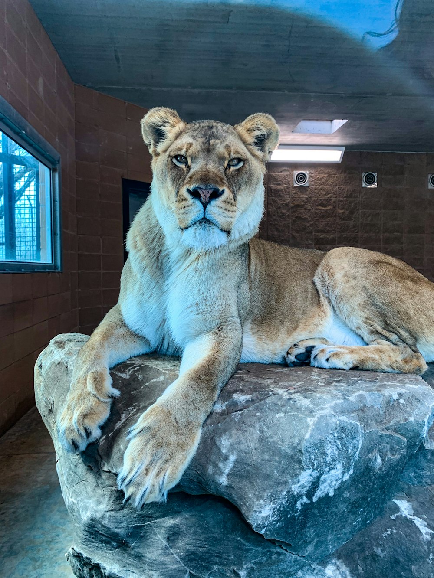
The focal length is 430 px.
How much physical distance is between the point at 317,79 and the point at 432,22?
4.78ft

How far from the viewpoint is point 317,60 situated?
16.1ft

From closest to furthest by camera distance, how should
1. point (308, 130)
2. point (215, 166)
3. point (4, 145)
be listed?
point (215, 166) < point (4, 145) < point (308, 130)

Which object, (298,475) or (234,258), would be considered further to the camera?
(234,258)

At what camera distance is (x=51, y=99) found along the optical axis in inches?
189

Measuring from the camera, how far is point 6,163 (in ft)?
12.0

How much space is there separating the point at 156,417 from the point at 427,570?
1.20m

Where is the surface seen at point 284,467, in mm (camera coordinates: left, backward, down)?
(-242, -1530, 640)

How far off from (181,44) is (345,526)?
464 cm

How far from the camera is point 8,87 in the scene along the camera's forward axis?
3.49 metres

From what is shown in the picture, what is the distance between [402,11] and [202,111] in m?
3.14

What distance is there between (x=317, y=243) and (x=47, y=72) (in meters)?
5.78

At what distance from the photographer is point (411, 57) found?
16.1 feet

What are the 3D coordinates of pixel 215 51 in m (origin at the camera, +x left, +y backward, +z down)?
(0.02, -4.70, -2.61)

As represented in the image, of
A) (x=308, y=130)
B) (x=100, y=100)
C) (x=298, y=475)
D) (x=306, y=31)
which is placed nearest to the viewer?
(x=298, y=475)

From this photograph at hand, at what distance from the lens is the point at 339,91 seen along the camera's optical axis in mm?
5785

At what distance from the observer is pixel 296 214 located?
8562 mm

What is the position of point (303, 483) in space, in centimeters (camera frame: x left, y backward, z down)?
(-31, -153, 70)

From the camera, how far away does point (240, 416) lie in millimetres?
1647

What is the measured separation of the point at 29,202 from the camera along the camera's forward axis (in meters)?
4.30

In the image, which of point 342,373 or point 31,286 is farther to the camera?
point 31,286

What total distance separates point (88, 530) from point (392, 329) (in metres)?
1.88

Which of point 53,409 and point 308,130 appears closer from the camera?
point 53,409
